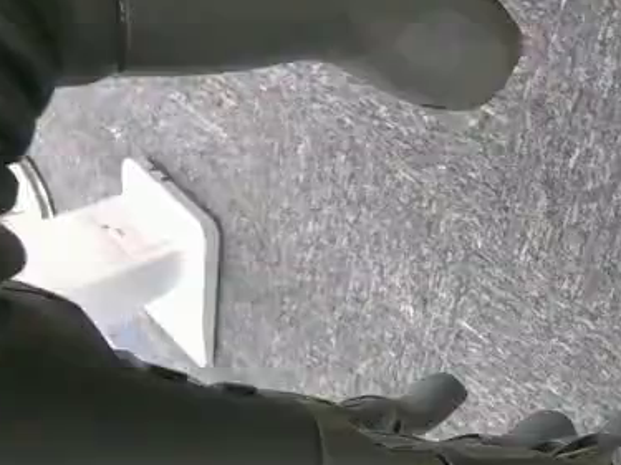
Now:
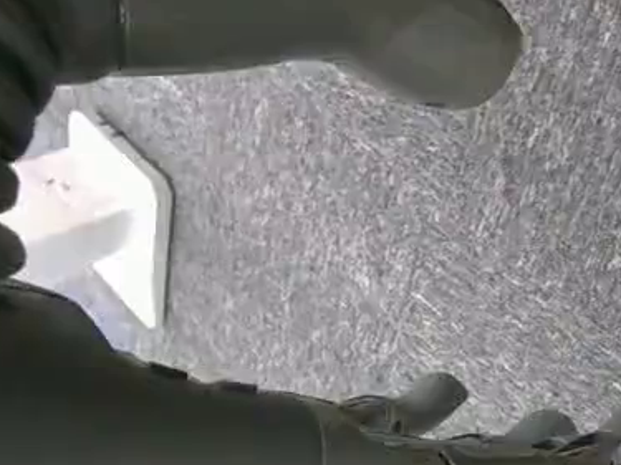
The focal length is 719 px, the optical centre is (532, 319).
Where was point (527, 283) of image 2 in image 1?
[573, 305]
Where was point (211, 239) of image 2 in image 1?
[258, 276]
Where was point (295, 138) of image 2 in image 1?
[338, 172]
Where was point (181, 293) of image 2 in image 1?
[230, 331]
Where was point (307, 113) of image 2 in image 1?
[348, 147]
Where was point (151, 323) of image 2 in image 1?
[202, 362]
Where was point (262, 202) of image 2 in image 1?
[307, 237]
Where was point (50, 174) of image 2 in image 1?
[105, 220]
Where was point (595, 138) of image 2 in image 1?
out of view
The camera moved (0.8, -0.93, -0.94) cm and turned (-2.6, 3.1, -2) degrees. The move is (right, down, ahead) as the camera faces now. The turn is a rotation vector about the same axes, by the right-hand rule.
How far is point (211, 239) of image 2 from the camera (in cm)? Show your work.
Match in image 1: (258, 276)
Lens distortion: small
Corrected for the turn = (258, 276) rotated by (2.6, -3.1, 2) degrees = (214, 231)
Shift in y = 231 - 239 = -8 px, too small to triangulate
Depth by eye ≈ 103.7 cm
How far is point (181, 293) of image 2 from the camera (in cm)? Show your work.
Match in image 1: (230, 331)
Lens distortion: small
Corrected for the turn = (230, 331) rotated by (2.6, -3.1, 2) degrees = (183, 287)
Shift in y = 287 - 293 = -6 px, too small to triangulate
Depth by eye ≈ 113.2 cm
